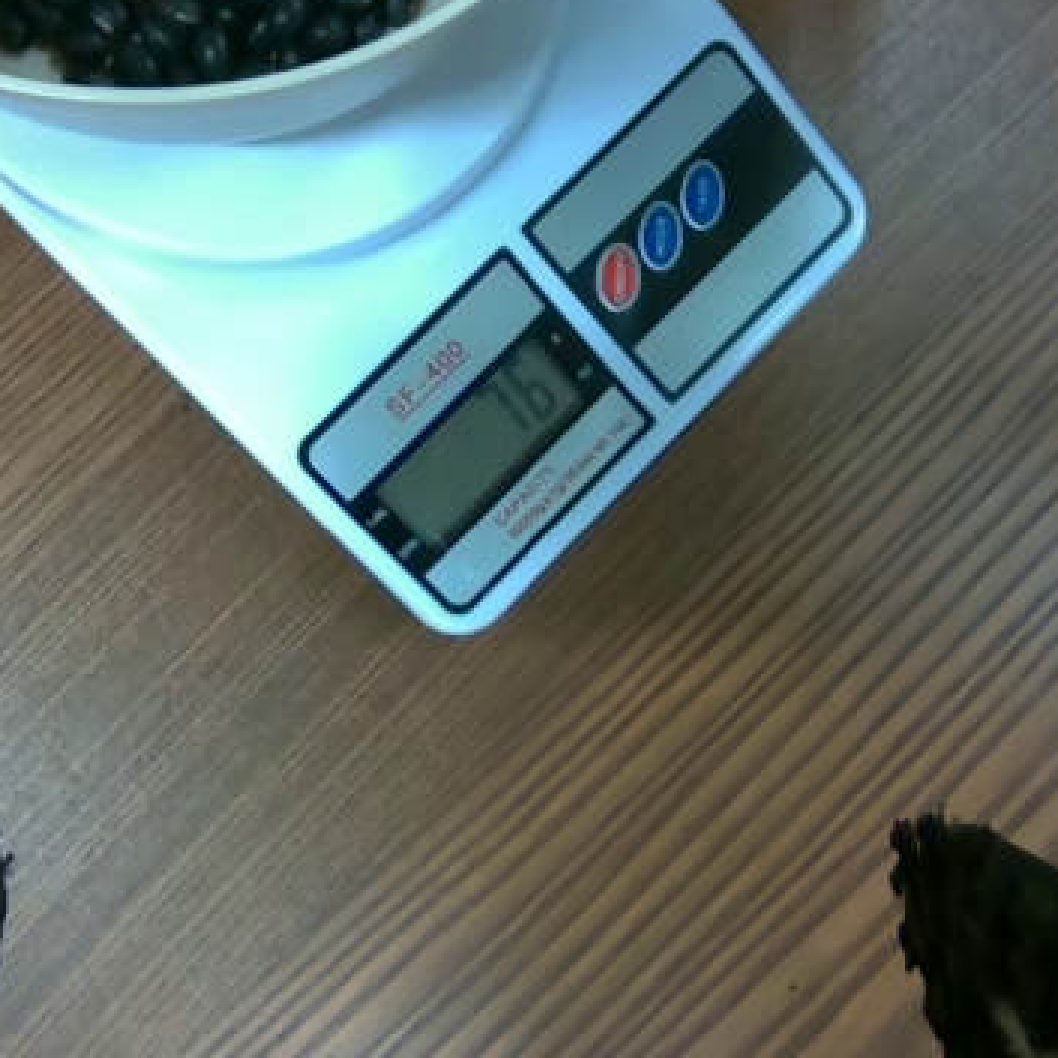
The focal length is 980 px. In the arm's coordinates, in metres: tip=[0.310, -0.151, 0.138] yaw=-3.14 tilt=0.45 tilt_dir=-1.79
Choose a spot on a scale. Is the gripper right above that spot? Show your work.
Scale: pixel (457, 289)
Spot straight below the gripper: (409, 644)
Gap right in the picture ≈ 0.009 m
Gap up in the picture ≈ 0.084 m
Picture right, in the arm's axes = (cos(yaw), sin(yaw)) = (cos(-3.14), sin(-3.14)) = (-1.000, -0.002)
Picture up, in the arm's axes = (-sin(yaw), cos(yaw)) = (0.002, -1.000)
Move = gap right × picture right + gap up × picture up = 0.009 × (-1.000, -0.002) + 0.084 × (0.002, -1.000) = (-0.009, -0.084) m
New position = tip + move = (0.310, -0.151) + (-0.009, -0.084) = (0.301, -0.235) m
Distance to move = √((-0.009)² + (-0.084)²) = 0.084 m
Lined up (within 0.02 m)? 0.084 ≥ 0.02, so no
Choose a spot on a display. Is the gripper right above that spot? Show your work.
Display: pixel (523, 400)
Spot straight below the gripper: (409, 644)
Gap right in the picture ≈ 0.025 m
Gap up in the picture ≈ 0.060 m
Picture right, in the arm's axes = (cos(yaw), sin(yaw)) = (cos(-3.14), sin(-3.14)) = (-1.000, -0.002)
Picture up, in the arm's axes = (-sin(yaw), cos(yaw)) = (0.002, -1.000)
Move = gap right × picture right + gap up × picture up = 0.025 × (-1.000, -0.002) + 0.060 × (0.002, -1.000) = (-0.025, -0.060) m
New position = tip + move = (0.310, -0.151) + (-0.025, -0.060) = (0.285, -0.211) m
Distance to move = √((-0.025)² + (-0.060)²) = 0.065 m
Lined up (within 0.02 m)? 0.065 ≥ 0.02, so no
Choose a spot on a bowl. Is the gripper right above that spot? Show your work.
Bowl: pixel (256, 109)
Spot straight below the gripper: (409, 644)
Gap right in the picture ≈ -0.027 m
Gap up in the picture ≈ 0.094 m
Picture right, in the arm's axes = (cos(yaw), sin(yaw)) = (cos(-3.14), sin(-3.14)) = (-1.000, -0.002)
Picture up, in the arm's axes = (-sin(yaw), cos(yaw)) = (0.002, -1.000)
Move = gap right × picture right + gap up × picture up = -0.027 × (-1.000, -0.002) + 0.094 × (0.002, -1.000) = (0.027, -0.094) m
New position = tip + move = (0.310, -0.151) + (0.027, -0.094) = (0.337, -0.245) m
Distance to move = √(0.027² + (-0.094)²) = 0.098 m
Lined up (within 0.02 m)? 0.098 ≥ 0.02, so no
